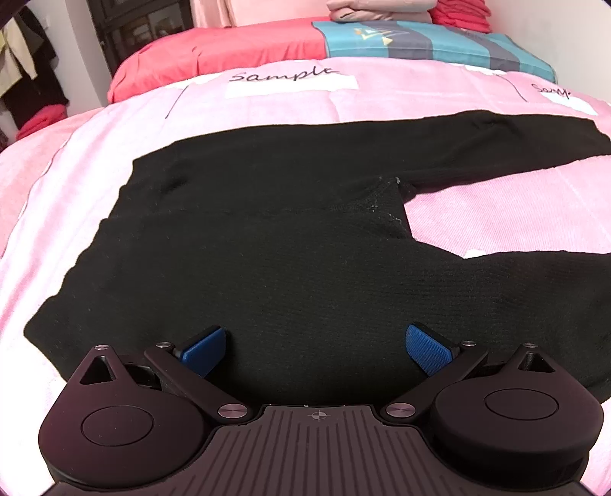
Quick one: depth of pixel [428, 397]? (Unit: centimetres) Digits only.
7
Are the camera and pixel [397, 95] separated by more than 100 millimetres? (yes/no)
yes
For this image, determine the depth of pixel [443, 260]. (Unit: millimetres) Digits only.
161
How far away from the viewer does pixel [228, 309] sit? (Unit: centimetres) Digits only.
16
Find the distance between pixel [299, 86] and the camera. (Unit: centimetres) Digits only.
37
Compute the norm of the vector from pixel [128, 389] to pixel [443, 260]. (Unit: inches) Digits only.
7
